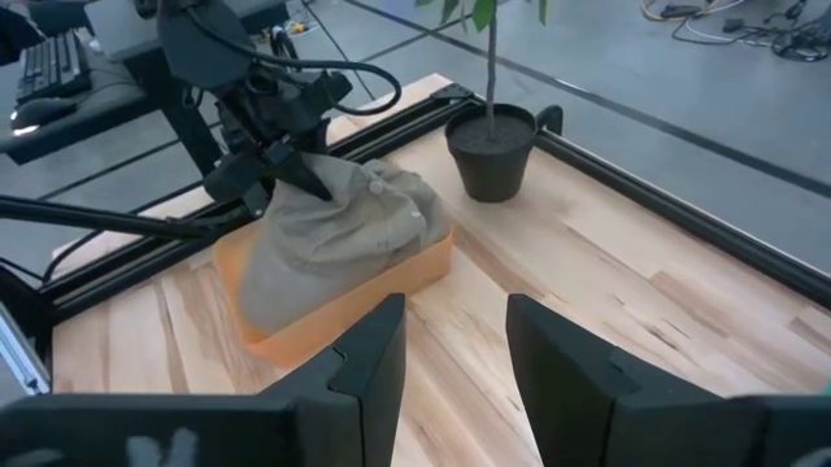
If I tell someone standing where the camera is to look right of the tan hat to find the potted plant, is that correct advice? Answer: Yes.
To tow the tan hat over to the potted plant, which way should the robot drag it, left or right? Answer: Right.
